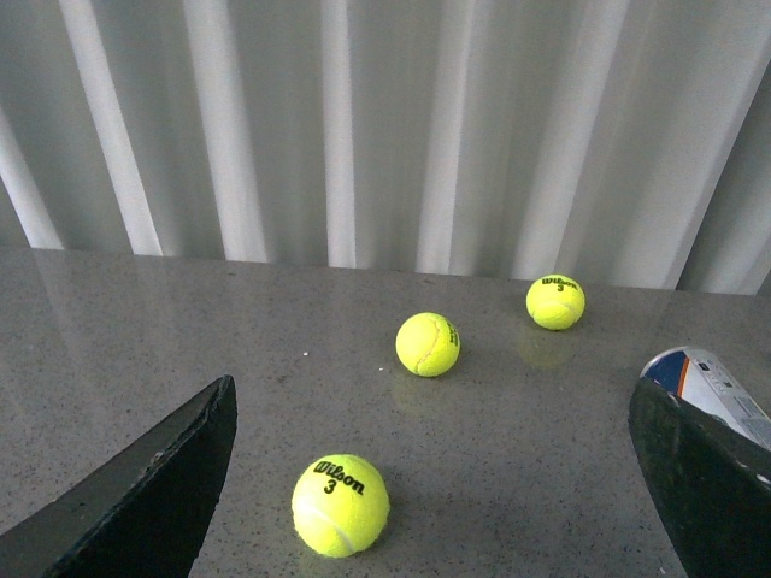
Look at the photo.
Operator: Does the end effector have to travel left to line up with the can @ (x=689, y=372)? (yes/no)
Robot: no
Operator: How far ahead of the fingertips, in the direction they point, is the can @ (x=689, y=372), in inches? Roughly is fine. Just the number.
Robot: 8
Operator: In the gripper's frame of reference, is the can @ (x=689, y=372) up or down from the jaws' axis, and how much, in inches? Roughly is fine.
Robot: down by 7
